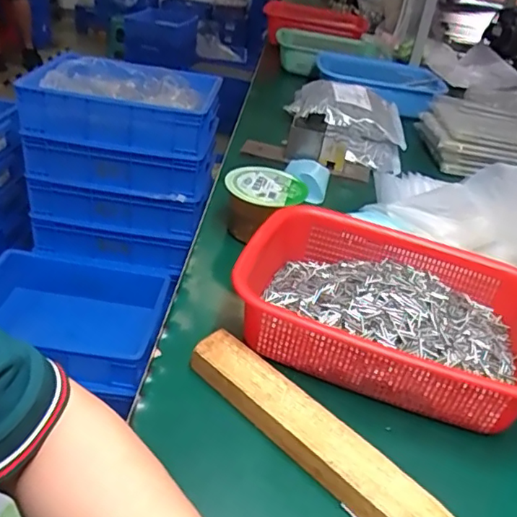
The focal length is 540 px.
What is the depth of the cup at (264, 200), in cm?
67.0
